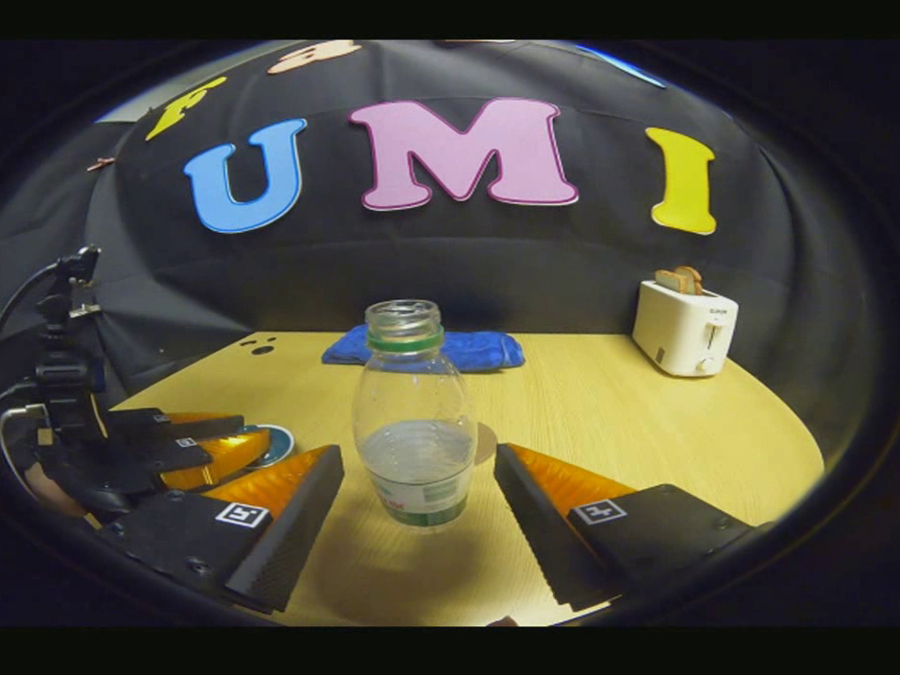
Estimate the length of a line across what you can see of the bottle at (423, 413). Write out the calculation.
True size ≈ 6.4 cm
Edges: (354, 413), (473, 413)
Size in the image = 473 - 354 = 119 px
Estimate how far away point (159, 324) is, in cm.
63.2
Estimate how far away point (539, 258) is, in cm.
48.5
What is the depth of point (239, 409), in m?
0.43
